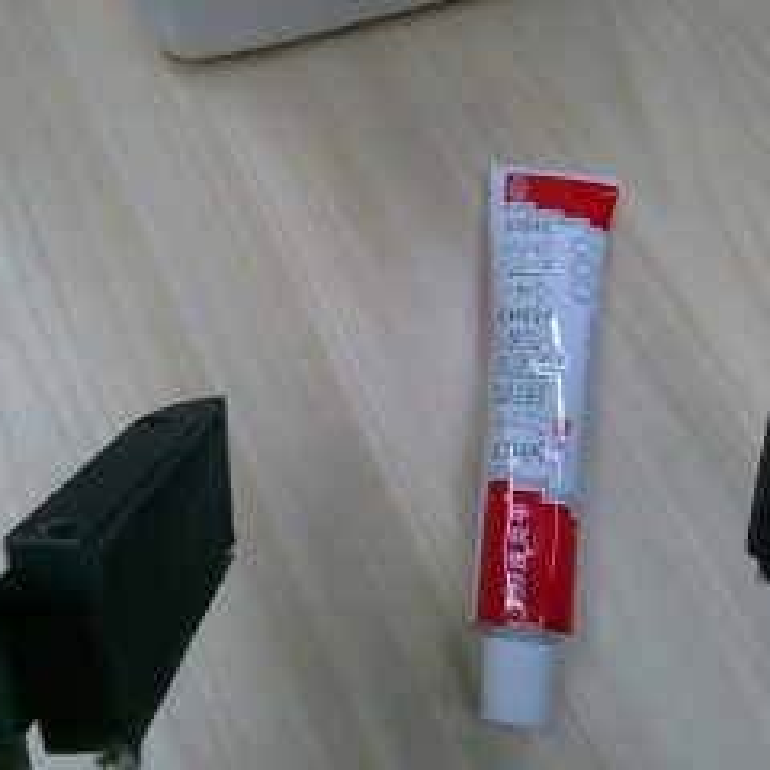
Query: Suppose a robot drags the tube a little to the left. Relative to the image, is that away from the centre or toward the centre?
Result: toward the centre
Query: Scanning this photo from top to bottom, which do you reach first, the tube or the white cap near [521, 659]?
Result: the tube
